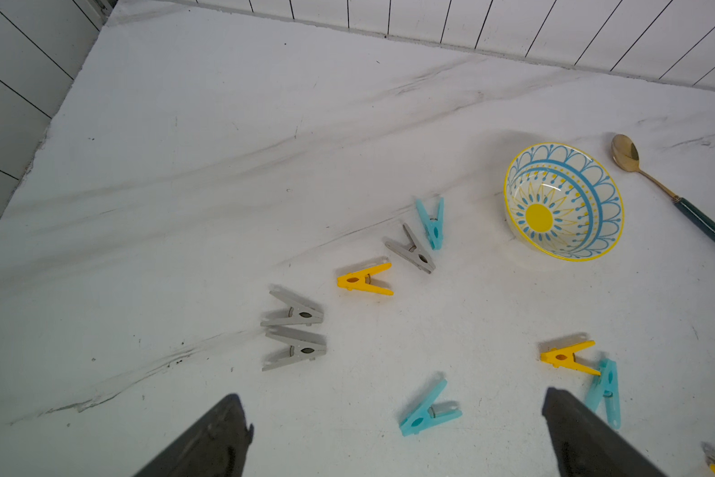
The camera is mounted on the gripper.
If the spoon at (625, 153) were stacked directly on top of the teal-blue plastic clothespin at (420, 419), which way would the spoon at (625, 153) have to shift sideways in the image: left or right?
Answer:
Left.
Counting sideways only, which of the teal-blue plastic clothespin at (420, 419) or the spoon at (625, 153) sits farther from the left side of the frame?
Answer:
The spoon.
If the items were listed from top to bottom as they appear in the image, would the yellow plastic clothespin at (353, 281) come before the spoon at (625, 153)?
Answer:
No.
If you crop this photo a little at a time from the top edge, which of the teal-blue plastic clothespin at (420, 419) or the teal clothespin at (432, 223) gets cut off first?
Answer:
The teal clothespin.
